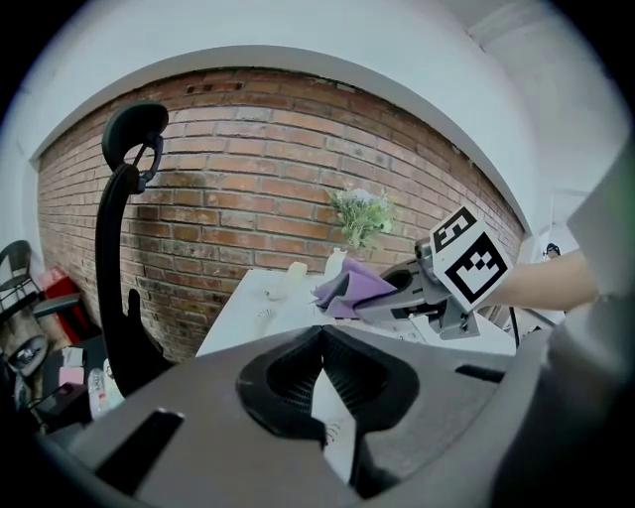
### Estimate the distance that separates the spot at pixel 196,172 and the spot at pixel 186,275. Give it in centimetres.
36.5 cm

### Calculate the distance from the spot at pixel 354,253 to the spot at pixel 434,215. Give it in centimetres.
42.9 cm

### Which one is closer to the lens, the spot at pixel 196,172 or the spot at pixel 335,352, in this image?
the spot at pixel 335,352

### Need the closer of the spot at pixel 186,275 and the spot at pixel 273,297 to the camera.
the spot at pixel 273,297

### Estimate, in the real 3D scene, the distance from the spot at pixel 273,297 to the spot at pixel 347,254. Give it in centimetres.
32.2 cm

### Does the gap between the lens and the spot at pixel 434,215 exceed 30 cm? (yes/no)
yes

